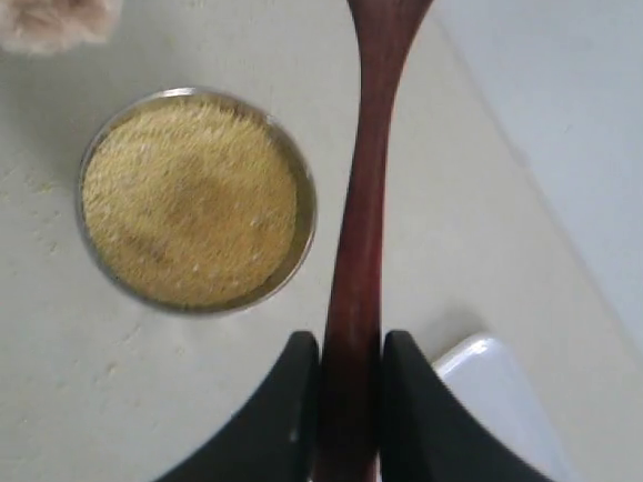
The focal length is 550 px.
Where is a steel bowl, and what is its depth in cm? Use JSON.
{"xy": [304, 232], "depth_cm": 34.7}
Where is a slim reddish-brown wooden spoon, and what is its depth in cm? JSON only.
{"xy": [389, 10], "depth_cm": 12.3}
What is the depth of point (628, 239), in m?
0.481
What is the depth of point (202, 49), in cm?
39.4
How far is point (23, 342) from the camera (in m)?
0.323
